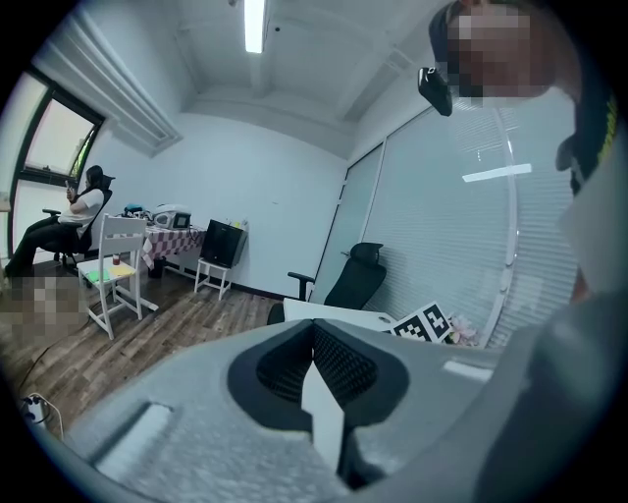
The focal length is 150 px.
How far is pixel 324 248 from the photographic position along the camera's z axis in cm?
233.0

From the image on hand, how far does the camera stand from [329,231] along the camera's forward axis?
2.32m

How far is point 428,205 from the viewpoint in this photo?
76.0 centimetres

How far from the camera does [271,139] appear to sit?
77.39 inches

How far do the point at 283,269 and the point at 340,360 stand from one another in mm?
2211

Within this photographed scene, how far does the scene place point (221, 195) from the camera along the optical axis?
188.0 cm

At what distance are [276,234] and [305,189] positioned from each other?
82.3 cm

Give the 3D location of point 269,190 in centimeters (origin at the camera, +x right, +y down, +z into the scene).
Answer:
(-64.6, -84.5, 204.7)

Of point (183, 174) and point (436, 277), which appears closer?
point (436, 277)

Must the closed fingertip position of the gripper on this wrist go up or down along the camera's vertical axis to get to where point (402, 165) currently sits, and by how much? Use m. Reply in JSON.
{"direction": "up", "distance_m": 0.746}

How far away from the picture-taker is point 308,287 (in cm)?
233.6

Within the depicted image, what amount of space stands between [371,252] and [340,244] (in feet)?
2.96

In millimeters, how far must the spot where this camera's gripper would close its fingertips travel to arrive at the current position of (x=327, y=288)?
1830

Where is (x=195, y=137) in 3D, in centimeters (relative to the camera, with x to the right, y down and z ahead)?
(-187.0, -176.0, 164.4)

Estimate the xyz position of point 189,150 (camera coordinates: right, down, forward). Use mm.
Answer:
(-1925, -1510, 1654)

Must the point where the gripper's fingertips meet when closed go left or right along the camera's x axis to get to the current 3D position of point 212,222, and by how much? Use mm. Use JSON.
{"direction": "left", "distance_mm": 1205}

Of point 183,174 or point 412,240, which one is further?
point 183,174

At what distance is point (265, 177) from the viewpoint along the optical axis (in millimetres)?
2013

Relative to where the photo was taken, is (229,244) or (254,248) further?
(254,248)

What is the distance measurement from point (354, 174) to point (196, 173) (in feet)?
7.75

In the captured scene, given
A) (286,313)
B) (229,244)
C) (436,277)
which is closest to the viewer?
(286,313)

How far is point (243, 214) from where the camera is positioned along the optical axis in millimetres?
1994

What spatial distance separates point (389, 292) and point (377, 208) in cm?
75.0

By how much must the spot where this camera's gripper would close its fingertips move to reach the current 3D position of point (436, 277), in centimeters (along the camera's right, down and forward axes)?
(62.1, 10.1, 51.2)

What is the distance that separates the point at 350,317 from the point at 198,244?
1882 mm

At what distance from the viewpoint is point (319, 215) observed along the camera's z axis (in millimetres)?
2262

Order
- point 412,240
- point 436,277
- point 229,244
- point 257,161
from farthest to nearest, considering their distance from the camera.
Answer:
point 257,161
point 229,244
point 412,240
point 436,277
